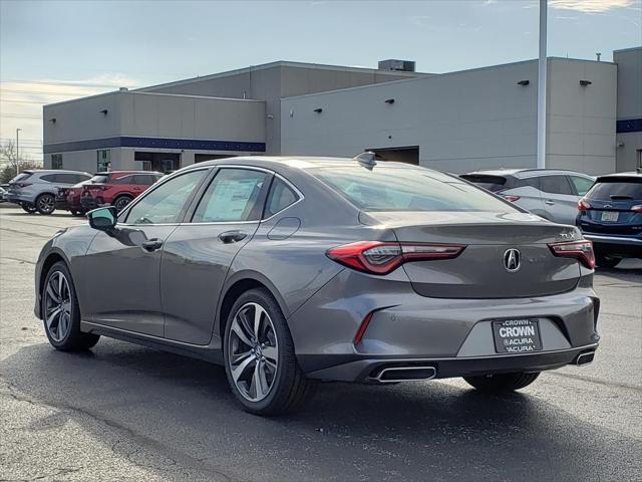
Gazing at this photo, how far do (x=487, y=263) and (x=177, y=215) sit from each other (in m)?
2.39

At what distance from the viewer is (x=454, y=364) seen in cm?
497

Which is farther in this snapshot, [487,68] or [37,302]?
[487,68]

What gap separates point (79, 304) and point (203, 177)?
1.63 meters

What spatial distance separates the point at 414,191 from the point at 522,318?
3.82ft

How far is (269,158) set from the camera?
248 inches

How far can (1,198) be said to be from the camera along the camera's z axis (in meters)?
52.4

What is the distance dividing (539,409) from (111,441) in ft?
8.66

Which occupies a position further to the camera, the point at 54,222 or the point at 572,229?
the point at 54,222

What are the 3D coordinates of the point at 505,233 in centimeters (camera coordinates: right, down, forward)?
(102, -4, 525)

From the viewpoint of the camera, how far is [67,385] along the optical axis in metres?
6.43

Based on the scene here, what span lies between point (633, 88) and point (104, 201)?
19.9 m

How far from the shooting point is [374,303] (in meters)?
4.92

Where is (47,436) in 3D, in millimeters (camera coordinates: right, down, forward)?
(-1485, 1060, 5133)

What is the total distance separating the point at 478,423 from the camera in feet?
18.3

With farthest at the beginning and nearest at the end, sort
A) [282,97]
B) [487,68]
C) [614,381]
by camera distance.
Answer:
[282,97], [487,68], [614,381]

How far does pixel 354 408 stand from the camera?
589 centimetres

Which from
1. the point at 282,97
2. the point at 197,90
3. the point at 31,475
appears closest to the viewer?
the point at 31,475

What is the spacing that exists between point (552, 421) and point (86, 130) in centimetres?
5325

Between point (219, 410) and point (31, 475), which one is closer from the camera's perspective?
point (31, 475)

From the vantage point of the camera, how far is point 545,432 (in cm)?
539

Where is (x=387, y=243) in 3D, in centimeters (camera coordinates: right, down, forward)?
(35, 1, 500)

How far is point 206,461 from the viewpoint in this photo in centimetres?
473
